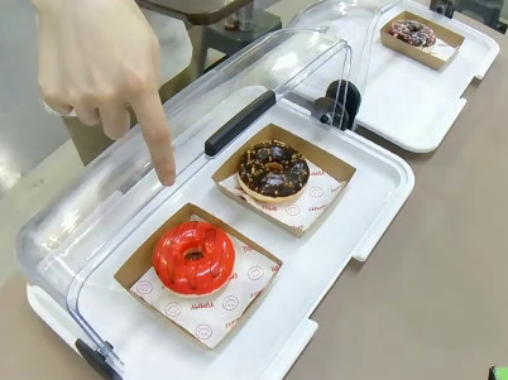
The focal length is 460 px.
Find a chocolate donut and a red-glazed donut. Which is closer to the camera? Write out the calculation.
Chocolate donut: at (273, 172), depth ≈ 57.4 cm
Red-glazed donut: at (193, 254), depth ≈ 49.8 cm
Depths: 49.8 < 57.4
Answer: red-glazed donut
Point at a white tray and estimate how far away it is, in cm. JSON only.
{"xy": [168, 373], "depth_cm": 45.0}
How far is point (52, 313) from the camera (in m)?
0.45
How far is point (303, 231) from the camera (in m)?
0.54
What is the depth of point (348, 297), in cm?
53.4
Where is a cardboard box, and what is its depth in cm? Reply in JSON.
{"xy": [450, 38], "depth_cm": 84.8}
